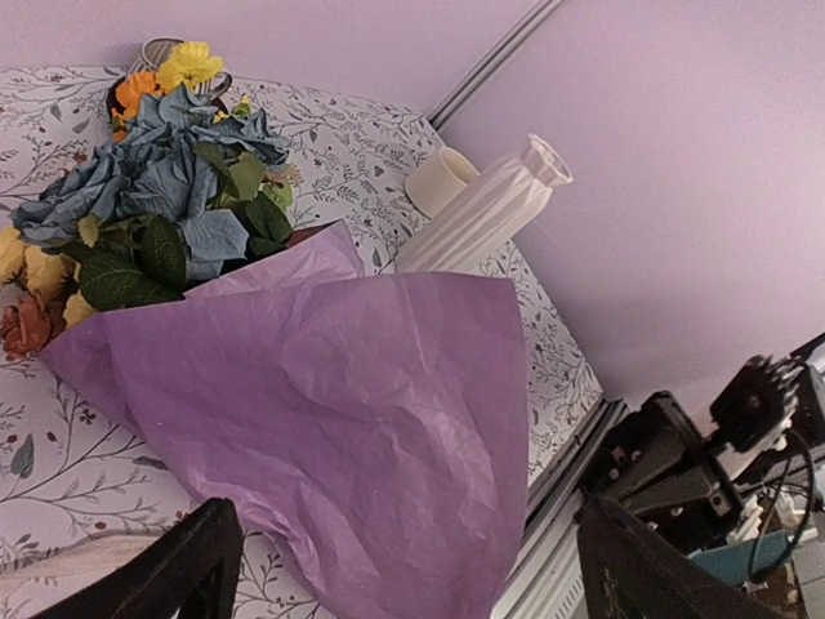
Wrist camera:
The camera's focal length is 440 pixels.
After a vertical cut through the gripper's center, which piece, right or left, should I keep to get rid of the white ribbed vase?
Left
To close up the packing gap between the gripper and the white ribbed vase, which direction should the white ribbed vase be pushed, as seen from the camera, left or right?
Left
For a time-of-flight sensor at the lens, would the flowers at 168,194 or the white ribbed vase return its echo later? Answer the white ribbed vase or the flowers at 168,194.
The white ribbed vase
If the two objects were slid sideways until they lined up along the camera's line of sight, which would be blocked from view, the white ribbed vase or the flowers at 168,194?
The white ribbed vase
